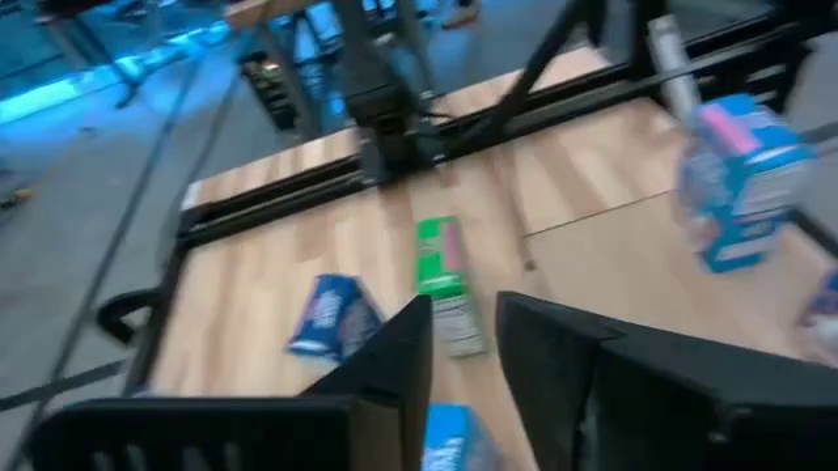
Vertically, in the gripper's view, how far is the box at pixel (451, 442) from the jaws' center line? Round it.
A correction of 0.14 m down.

Ignoring left-right and up-down, how far ahead of the fingers along the gripper's pointing direction is the box at pixel (451, 442)? Round it.
0.10 m from the fingertips.

